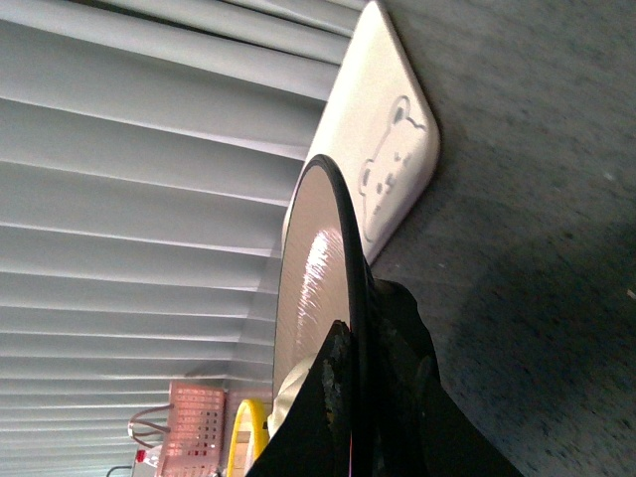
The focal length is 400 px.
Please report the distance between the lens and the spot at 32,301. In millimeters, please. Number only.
897
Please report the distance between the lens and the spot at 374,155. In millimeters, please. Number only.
363
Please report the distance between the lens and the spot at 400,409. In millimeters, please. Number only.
68
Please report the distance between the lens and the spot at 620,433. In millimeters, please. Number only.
128
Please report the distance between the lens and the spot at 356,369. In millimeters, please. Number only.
84
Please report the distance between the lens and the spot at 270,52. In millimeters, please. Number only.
505
